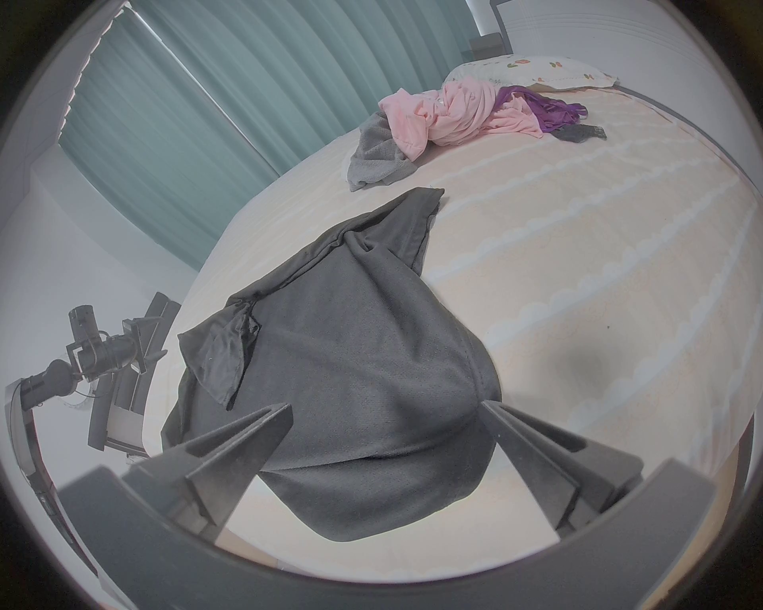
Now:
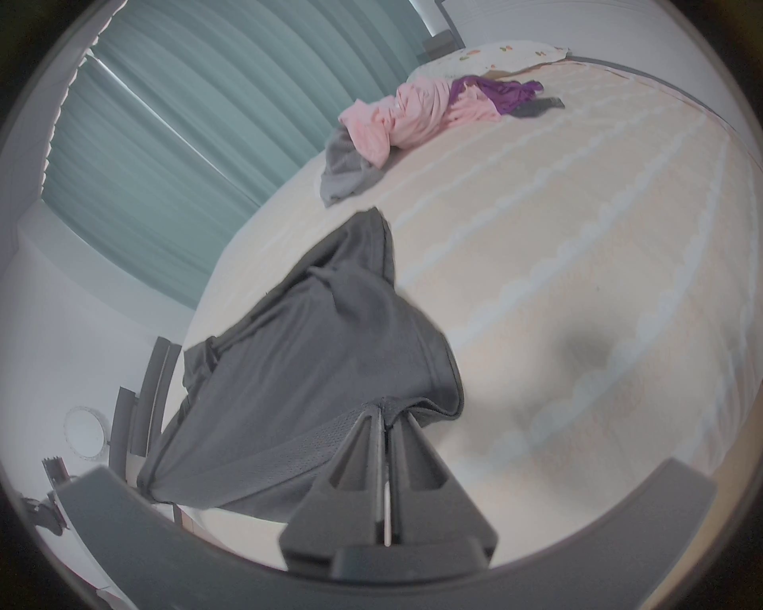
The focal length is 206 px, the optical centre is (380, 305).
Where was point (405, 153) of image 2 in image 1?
[441, 151]
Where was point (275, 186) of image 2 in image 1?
[298, 158]
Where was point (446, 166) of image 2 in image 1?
[483, 174]
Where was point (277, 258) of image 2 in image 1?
[294, 233]
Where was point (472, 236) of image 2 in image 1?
[501, 251]
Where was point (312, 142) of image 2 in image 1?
[340, 121]
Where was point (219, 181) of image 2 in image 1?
[241, 145]
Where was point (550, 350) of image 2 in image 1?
[556, 374]
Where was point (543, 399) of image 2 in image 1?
[542, 417]
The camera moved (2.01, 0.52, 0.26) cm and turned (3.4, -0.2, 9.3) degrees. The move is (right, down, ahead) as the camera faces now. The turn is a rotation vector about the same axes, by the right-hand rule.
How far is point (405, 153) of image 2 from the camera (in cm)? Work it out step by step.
In image 1: (441, 151)
Lens distortion: too large to triangulate
Depth ~ 32.6 cm
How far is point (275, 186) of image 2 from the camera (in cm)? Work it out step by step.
In image 1: (298, 158)
Lens distortion: too large to triangulate
Depth ~ 130.3 cm
